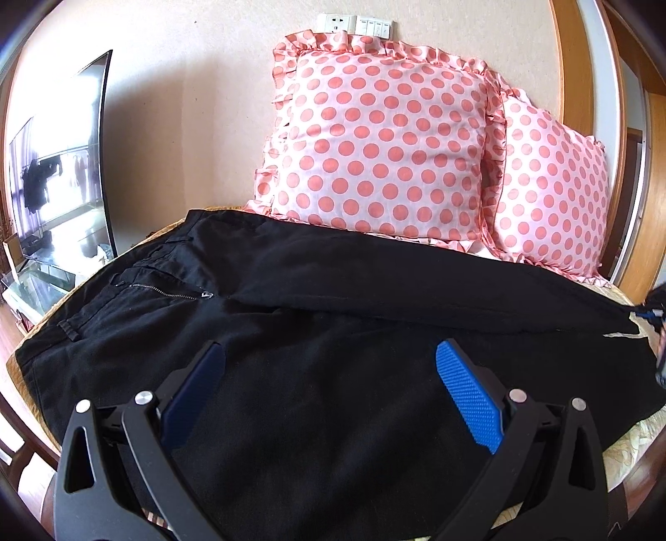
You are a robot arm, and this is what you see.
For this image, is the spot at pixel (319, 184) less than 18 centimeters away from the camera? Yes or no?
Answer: no
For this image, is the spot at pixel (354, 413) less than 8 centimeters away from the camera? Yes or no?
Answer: no
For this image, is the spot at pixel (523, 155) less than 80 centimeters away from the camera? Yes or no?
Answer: yes
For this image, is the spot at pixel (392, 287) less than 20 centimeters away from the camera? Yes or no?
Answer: no
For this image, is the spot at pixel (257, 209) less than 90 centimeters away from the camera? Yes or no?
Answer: yes
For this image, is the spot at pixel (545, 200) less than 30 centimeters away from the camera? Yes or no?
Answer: no
